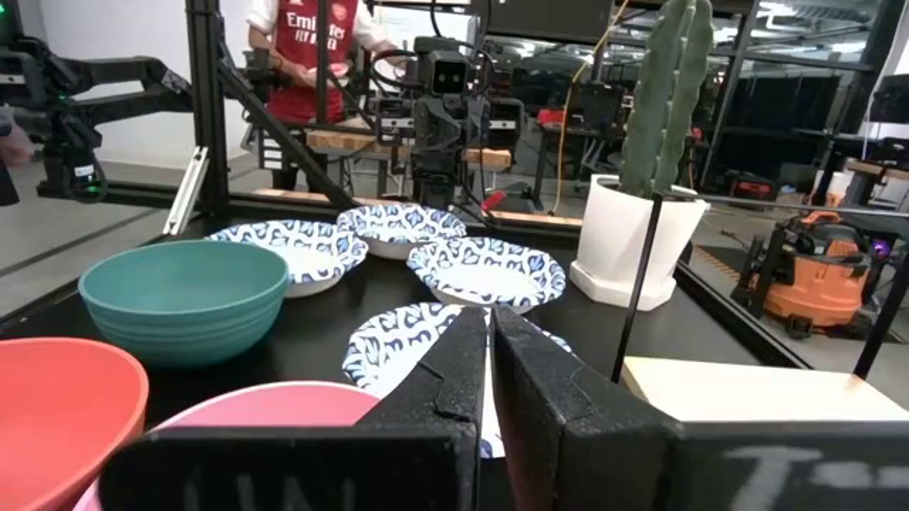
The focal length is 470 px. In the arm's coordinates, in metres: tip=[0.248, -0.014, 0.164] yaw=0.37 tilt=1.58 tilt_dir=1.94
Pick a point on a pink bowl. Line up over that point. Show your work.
Pink bowl: at (289, 403)
Spot straight below the gripper: below the image
Error right in the image ~ -0.088 m
Error up in the image ~ 0.119 m
Image right, in the arm's axes = (cos(yaw), sin(yaw)) = (cos(0.37), sin(0.37)) = (0.932, 0.362)
Image up, in the arm's axes = (-sin(yaw), cos(yaw)) = (-0.362, 0.932)
Move = error right * image right + error up * image up = -0.088 * (0.932, 0.362) + 0.119 * (-0.362, 0.932) = (-0.125, 0.079) m
New position = tip + move = (0.248, -0.014) + (-0.125, 0.079) = (0.123, 0.065) m
Distance to move = sqrt((-0.125)**2 + 0.079**2) = 0.148 m
Already lined up (within 0.02 m)? 0.148 >= 0.02, so no
